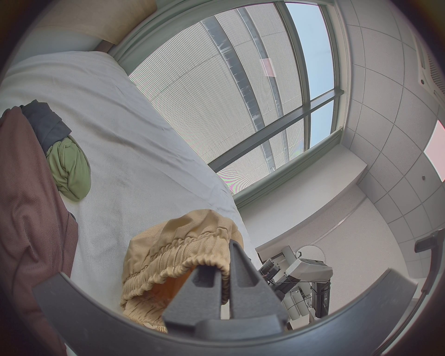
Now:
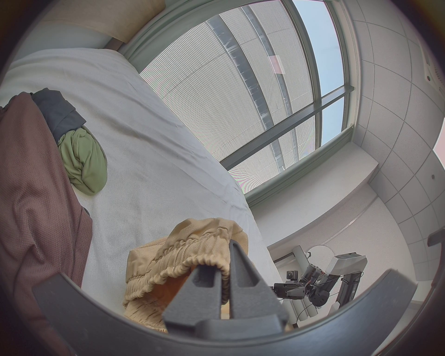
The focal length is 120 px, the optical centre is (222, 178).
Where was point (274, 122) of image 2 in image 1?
[266, 124]
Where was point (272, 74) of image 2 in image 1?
[264, 76]
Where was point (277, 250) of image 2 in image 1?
[265, 251]
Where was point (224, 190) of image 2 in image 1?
[210, 192]
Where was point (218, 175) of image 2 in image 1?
[204, 178]
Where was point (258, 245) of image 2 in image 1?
[247, 246]
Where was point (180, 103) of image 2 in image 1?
[168, 105]
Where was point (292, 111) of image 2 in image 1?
[283, 113]
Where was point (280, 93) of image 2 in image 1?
[268, 96]
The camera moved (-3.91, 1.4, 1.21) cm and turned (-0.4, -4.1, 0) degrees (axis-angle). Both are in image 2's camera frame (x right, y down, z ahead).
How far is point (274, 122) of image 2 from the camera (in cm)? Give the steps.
Match in image 1: (266, 124)
Lens distortion: too large to triangulate
Estimated depth ≈ 141.2 cm
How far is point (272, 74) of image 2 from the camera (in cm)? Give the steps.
Match in image 1: (264, 76)
Lens distortion: too large to triangulate
Estimated depth ≈ 96.6 cm
